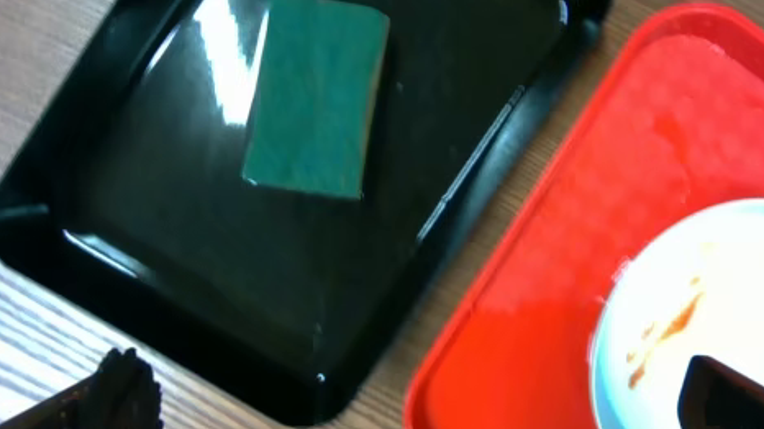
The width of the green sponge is 5.5 cm.
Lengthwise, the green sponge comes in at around 9.0 cm.
